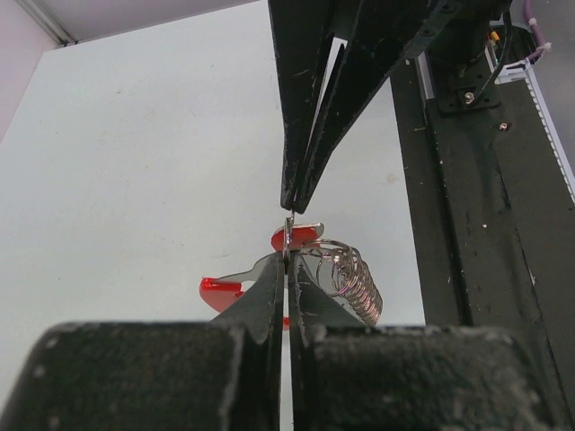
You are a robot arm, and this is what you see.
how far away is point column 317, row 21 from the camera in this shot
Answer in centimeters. 10.4 centimeters
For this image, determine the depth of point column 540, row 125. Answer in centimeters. 40.3 centimeters
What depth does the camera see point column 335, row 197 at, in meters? 0.432 meters
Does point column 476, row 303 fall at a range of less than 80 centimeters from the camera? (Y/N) Y
